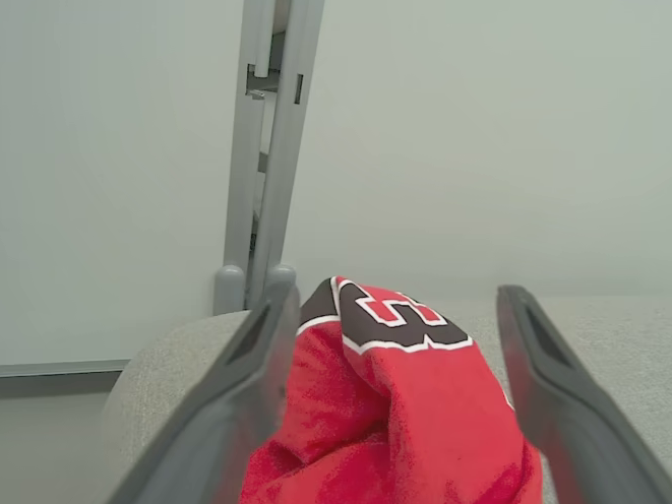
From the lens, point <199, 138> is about 60.8 centimeters away.
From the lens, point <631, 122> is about 76.2 centimeters away.
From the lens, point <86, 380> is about 75.5 centimeters away.
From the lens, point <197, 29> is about 54.7 centimeters away.
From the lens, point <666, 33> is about 69.1 centimeters away.
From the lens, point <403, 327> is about 20.9 centimeters away.
